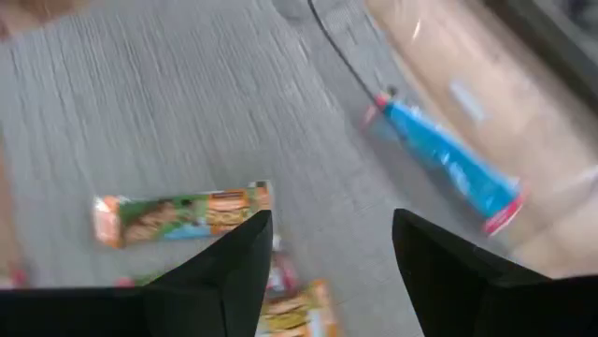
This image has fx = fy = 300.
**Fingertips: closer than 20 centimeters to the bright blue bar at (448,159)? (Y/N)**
Y

